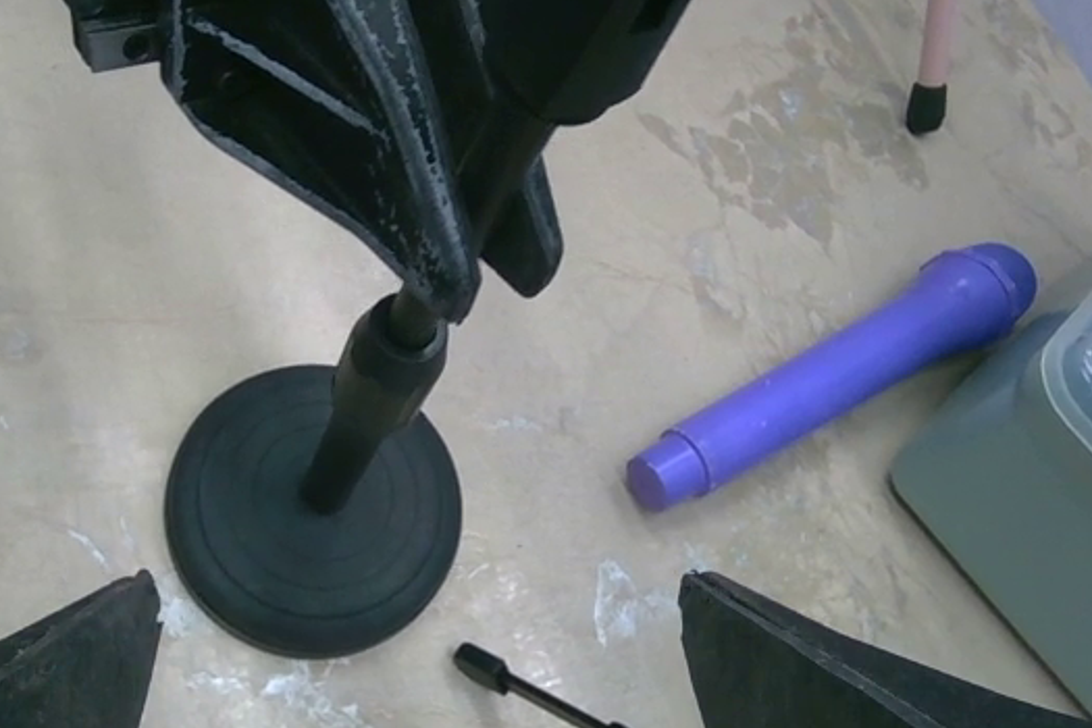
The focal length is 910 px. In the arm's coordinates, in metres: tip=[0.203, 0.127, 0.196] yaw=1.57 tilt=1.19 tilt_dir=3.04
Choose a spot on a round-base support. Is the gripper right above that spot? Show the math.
Round-base support: at (315, 583)
Spot straight below the gripper: (293, 708)
Gap right in the picture: about 0.004 m
Gap up in the picture: about 0.041 m
Picture right, in the arm's axes = (cos(yaw), sin(yaw)) = (cos(1.57), sin(1.57)) = (0.001, 1.000)
Picture up, in the arm's axes = (-sin(yaw), cos(yaw)) = (-1.000, 0.001)
Move = gap right * picture right + gap up * picture up = 0.004 * (0.001, 1.000) + 0.041 * (-1.000, 0.001) = (-0.041, 0.004) m
Target = tip + move = (0.203, 0.127) + (-0.041, 0.004) = (0.162, 0.131) m
Distance to move = sqrt((-0.041)^2 + 0.004^2) = 0.041 m
Lined up (within 0.02 m)? 0.041 >= 0.02, so no
